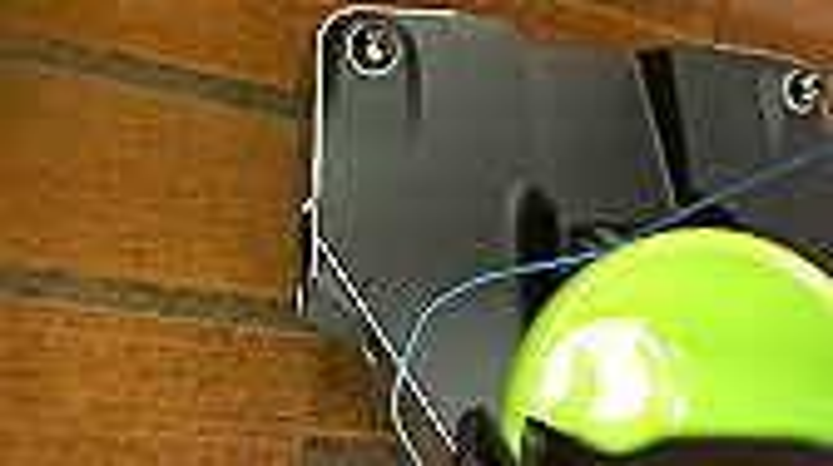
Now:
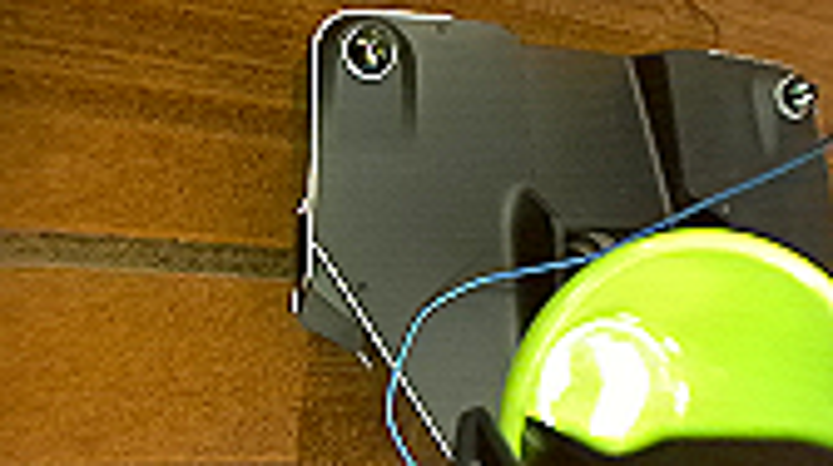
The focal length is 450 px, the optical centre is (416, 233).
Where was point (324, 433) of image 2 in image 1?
hidden
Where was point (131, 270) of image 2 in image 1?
[187, 100]
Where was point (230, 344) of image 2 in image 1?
[273, 182]
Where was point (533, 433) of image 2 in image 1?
on the gripper
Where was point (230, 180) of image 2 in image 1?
[285, 30]
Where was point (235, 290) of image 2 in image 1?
[282, 131]
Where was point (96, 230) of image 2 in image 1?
[157, 59]
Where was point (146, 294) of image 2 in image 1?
[199, 125]
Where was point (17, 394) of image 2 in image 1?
[72, 200]
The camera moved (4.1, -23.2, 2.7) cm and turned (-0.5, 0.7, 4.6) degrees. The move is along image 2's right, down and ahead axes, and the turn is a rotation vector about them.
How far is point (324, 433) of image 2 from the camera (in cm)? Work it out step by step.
Same point in image 1: hidden, so can't triangulate
Estimated depth: about 68.1 cm
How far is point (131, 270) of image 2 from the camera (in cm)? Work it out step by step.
Same point in image 1: (187, 100)
Lens distortion: small
Corrected for the turn = (187, 100) rotated by (0.5, -0.7, -4.6) degrees = (169, 114)
Shift in y = 114 - 270 = -156 px
Pixels from centre = 114 - 233 = -119 px
Depth = (focal length * move down - pixels from centre * move ahead) / shift = (450 * (-23.2) - (-119) * 2.7) / (-156) = (-10440 - (-321.3)) / (-156) = -10118.7 / (-156) = 64.9 cm
